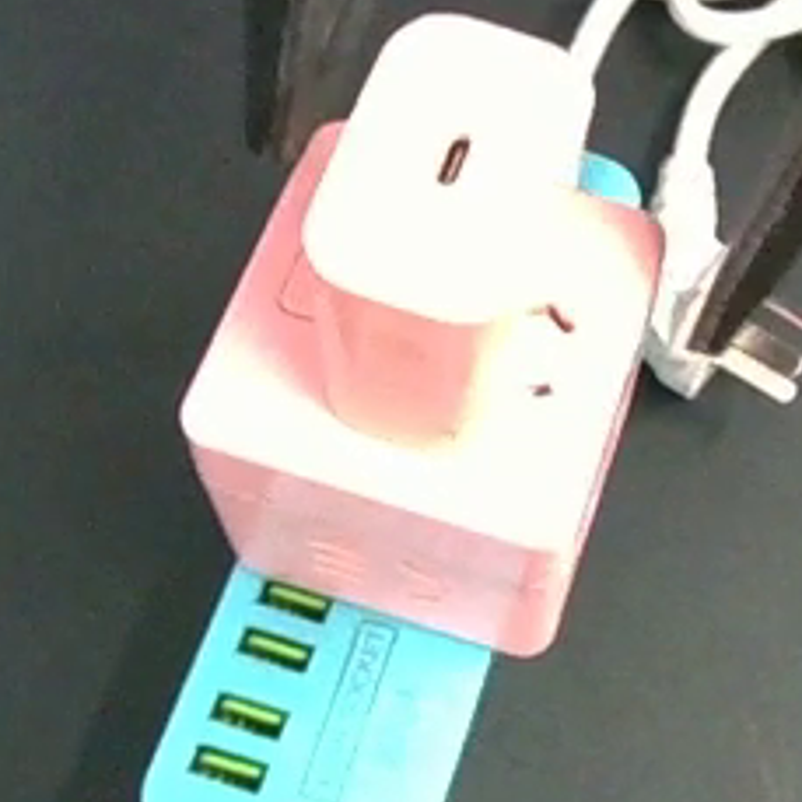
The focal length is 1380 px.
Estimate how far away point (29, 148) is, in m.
0.309
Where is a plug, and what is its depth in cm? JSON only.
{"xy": [450, 183], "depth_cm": 16.7}
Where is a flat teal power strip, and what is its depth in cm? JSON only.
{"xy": [292, 754], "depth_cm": 21.9}
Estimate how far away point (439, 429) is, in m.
0.183
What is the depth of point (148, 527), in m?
0.277
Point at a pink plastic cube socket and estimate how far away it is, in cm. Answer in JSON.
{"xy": [404, 471], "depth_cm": 19.0}
